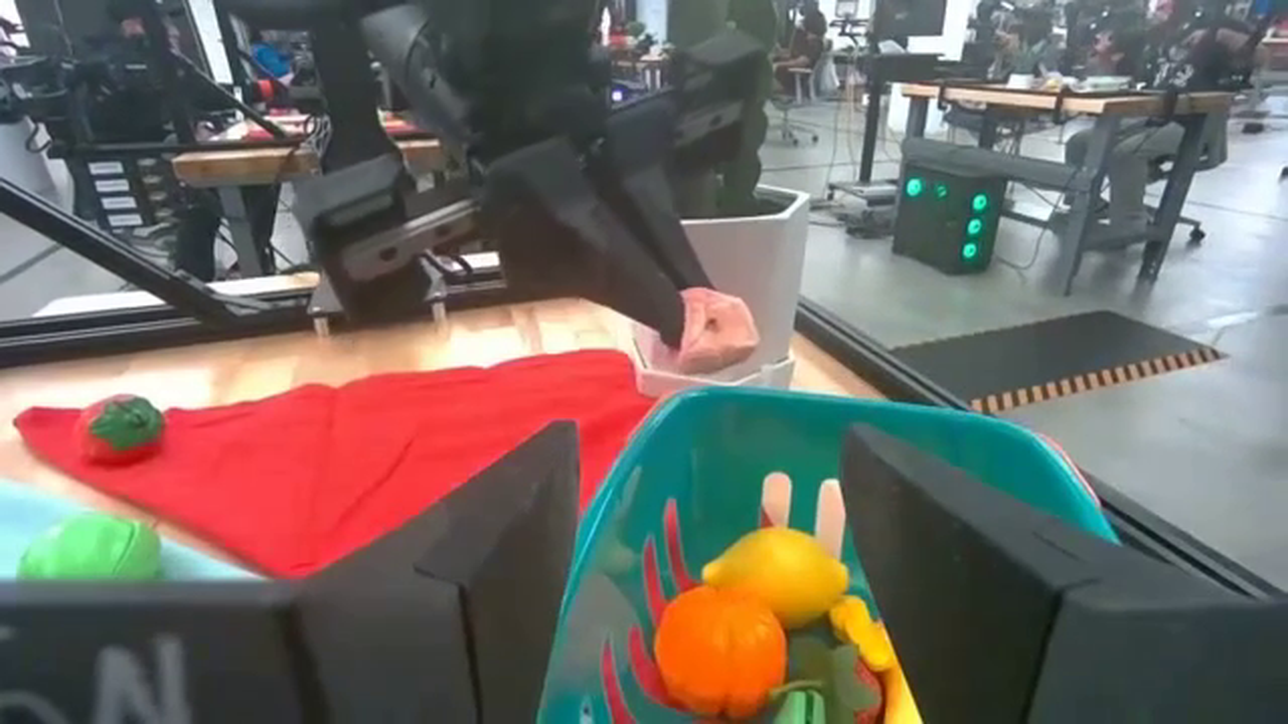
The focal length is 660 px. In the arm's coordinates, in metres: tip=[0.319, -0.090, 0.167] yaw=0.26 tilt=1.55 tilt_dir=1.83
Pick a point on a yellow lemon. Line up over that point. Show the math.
Yellow lemon: at (791, 574)
Where the gripper would land: below the picture
Error right in the picture ≈ 0.051 m
Error up in the picture ≈ 0.129 m
Picture right, in the arm's axes = (cos(yaw), sin(yaw)) = (cos(0.26), sin(0.26)) = (0.966, 0.257)
Picture up, in the arm's axes = (-sin(yaw), cos(yaw)) = (-0.257, 0.966)
Move = error right × picture right + error up × picture up = 0.051 × (0.966, 0.257) + 0.129 × (-0.257, 0.966) = (0.016, 0.138) m
Target = tip + move = (0.319, -0.090) + (0.016, 0.138) = (0.335, 0.048) m
Distance to move = √(0.016² + 0.138²) = 0.139 m
Lined up already (within 0.02 m)? 0.139 ≥ 0.02, so no
